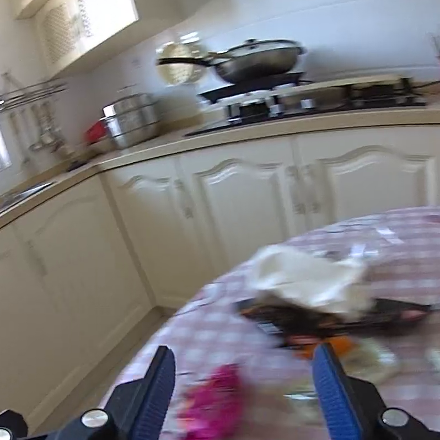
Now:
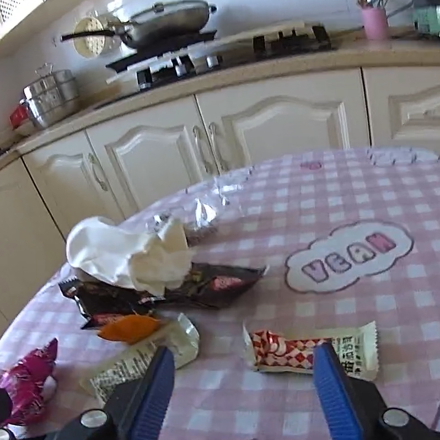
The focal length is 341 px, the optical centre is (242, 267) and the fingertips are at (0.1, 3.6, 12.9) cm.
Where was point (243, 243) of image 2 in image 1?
[400, 283]
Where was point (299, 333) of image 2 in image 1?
out of view
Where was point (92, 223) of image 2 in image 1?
[287, 250]
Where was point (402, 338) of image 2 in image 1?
out of view
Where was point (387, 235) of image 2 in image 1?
out of view
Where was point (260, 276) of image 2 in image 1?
[428, 311]
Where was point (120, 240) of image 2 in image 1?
[323, 270]
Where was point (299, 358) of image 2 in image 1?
out of view
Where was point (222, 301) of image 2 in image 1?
[405, 329]
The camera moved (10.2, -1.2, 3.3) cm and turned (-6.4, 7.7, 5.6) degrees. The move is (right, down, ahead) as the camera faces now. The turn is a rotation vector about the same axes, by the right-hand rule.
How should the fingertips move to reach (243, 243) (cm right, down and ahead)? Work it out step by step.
Match in image 1: (400, 283)
Lens distortion: too large to triangulate
Depth by eye: about 26.8 cm
Right of the camera = (x - centre x) * depth / focal length = (243 - 242) * 26.8 / 341 = 0.1 cm
Down from the camera = (y - centre y) * depth / focal length = (243 - 267) * 26.8 / 341 = -1.9 cm
From the fingertips = (right, down, depth) - fingertips = (0.1, -1.9, 26.8) - (0.1, 3.6, 12.9) = (0.0, -5.5, 13.9) cm
Would closing now pinch that exact spot? no
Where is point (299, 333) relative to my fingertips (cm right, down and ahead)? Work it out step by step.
Match in image 1: out of view, so can't triangulate
Depth by eye: about 18.6 cm
Right of the camera = (x - centre x) * depth / focal length = (299 - 242) * 18.6 / 341 = 3.1 cm
Down from the camera = (y - centre y) * depth / focal length = (333 - 267) * 18.6 / 341 = 3.6 cm
From the fingertips = (right, down, depth) - fingertips = (3.1, 3.6, 18.6) - (0.1, 3.6, 12.9) = (3.0, 0.0, 5.7) cm
Would closing now pinch that exact spot? no
